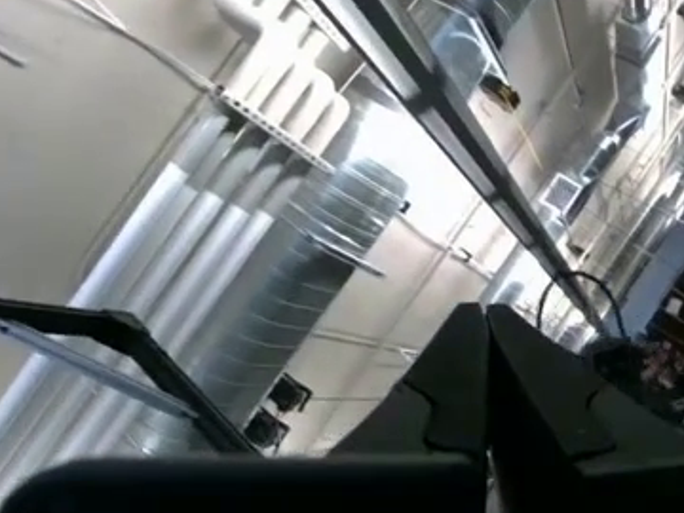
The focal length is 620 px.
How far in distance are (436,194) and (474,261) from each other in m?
1.071

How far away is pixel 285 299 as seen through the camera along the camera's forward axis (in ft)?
9.737

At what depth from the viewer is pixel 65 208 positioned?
231.4 cm

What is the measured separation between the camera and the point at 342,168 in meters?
2.687

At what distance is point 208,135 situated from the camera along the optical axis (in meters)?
2.264

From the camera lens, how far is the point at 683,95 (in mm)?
5009

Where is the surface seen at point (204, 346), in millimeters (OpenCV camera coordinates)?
(-594, 395, 2865)

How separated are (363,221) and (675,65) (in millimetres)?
3548

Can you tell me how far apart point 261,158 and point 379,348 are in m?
2.584

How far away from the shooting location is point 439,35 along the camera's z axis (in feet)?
8.448

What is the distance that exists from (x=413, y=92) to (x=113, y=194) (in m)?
1.163

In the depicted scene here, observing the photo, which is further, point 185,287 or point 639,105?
point 639,105

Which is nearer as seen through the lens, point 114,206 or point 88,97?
point 88,97

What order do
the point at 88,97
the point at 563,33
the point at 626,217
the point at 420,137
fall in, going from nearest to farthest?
1. the point at 88,97
2. the point at 420,137
3. the point at 563,33
4. the point at 626,217

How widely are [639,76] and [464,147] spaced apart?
2744 mm

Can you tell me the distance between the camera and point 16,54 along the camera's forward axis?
1956 mm

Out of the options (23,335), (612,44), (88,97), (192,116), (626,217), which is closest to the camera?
(23,335)

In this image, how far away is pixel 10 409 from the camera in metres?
2.373

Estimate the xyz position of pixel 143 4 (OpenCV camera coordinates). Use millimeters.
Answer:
(-641, -826, 2088)

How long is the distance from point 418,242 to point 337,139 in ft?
5.769

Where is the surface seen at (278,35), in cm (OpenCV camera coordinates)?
(-21.1, -75.7, 212.5)

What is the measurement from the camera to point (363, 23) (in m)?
1.829

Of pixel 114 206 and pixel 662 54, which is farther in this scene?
pixel 662 54
